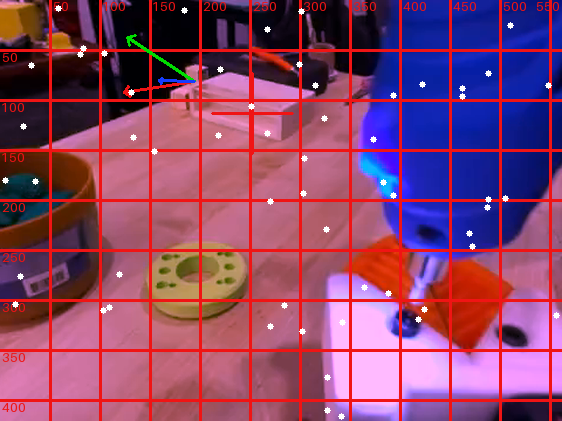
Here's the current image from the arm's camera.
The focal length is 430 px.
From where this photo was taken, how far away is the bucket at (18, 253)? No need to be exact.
32 centimetres

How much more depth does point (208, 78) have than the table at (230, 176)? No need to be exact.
19 centimetres

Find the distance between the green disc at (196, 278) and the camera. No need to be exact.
40 centimetres

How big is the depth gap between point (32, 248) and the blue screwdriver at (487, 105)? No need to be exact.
23 centimetres

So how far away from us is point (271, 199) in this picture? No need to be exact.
53 centimetres

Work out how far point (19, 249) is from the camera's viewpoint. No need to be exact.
32 centimetres

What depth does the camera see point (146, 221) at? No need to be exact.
49 centimetres

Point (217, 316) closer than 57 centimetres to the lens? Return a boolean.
true

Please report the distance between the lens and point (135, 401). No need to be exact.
30 centimetres

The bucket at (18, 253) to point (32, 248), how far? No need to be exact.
1 centimetre

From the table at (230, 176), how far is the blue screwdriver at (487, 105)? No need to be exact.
50 centimetres

